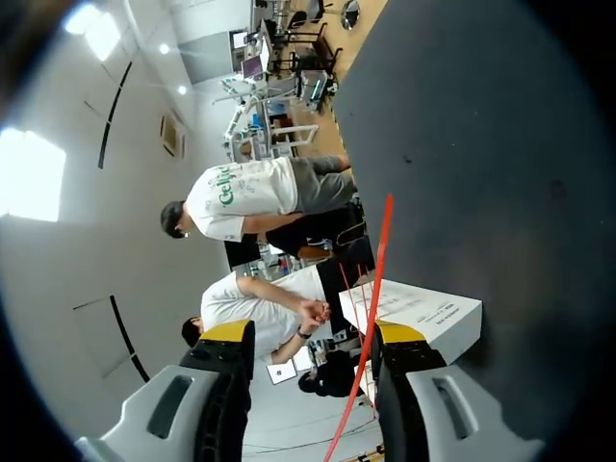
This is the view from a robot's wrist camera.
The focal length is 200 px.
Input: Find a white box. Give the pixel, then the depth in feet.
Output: <423, 313>, 0.7 feet
